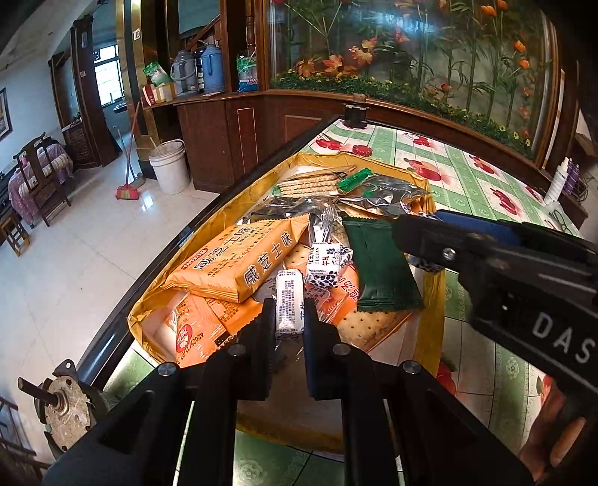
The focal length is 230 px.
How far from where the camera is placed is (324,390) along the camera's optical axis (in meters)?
0.064

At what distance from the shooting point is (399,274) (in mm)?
160

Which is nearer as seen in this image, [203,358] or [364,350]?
[203,358]

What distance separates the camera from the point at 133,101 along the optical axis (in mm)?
1384

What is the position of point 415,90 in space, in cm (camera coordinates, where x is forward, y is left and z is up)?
(90.6, -69.7, 84.8)

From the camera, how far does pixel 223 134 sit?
128.9 cm

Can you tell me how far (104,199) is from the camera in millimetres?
1769

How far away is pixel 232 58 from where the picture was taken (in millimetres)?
1055

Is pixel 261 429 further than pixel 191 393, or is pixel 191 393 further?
pixel 261 429

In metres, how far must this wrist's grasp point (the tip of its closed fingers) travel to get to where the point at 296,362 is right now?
0.046

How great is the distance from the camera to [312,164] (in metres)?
0.307

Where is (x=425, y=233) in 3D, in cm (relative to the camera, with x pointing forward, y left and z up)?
(8.5, -5.8, 0.5)

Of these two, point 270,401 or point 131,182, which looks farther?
point 131,182

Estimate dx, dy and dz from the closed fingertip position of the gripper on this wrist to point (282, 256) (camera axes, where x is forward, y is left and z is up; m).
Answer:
(0.026, 0.003, 0.027)

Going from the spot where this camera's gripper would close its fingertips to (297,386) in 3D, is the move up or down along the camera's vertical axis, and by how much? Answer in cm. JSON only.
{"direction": "down", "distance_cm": 5.7}

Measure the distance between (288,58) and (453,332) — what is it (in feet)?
4.887

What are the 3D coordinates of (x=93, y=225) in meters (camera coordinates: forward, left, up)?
(1.477, 1.692, 0.175)

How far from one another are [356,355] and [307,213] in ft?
0.444

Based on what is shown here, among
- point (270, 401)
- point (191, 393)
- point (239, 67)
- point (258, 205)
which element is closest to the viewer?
point (191, 393)

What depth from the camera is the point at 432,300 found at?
135mm

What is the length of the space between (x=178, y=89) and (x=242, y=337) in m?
1.709

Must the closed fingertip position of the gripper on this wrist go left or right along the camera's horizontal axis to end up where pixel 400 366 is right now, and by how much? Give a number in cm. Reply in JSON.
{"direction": "right", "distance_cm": 4.0}

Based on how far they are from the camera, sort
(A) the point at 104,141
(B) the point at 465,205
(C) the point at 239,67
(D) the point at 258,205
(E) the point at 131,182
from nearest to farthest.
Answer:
1. (D) the point at 258,205
2. (B) the point at 465,205
3. (C) the point at 239,67
4. (E) the point at 131,182
5. (A) the point at 104,141

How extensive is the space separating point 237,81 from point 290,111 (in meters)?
0.425

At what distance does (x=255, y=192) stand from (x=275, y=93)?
3.977 feet

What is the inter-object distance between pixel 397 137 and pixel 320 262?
0.517m

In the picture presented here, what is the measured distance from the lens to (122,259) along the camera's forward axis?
3.961ft
